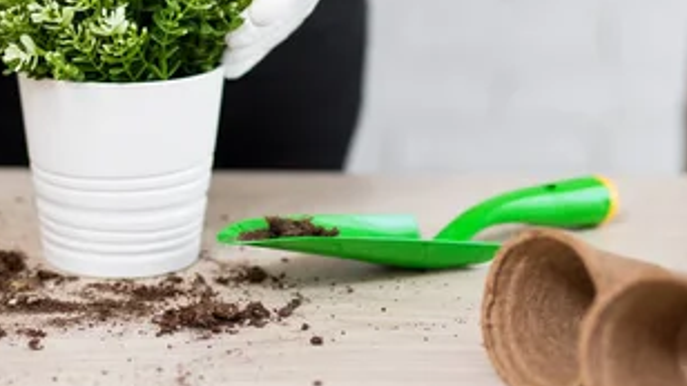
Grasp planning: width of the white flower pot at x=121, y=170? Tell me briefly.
In reality, the white flower pot at x=121, y=170 is 0.1 meters wide.
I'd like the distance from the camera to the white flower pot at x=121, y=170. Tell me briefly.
The white flower pot at x=121, y=170 is at a depth of 1.4 meters.
